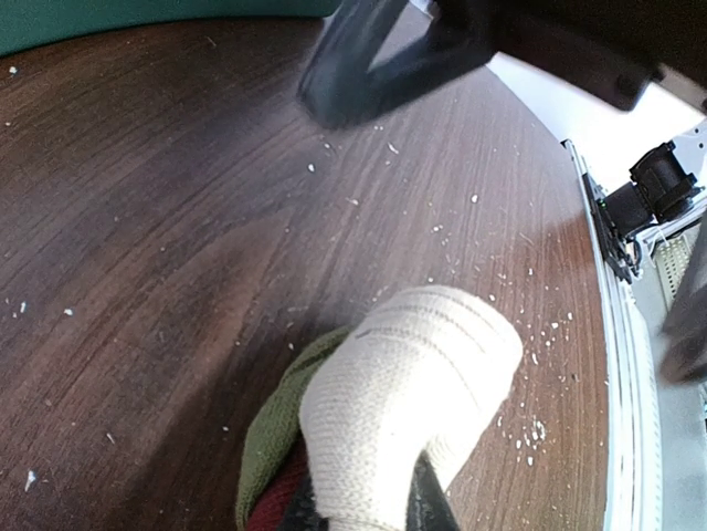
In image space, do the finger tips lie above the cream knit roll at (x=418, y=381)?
no
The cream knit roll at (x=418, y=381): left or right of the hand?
right
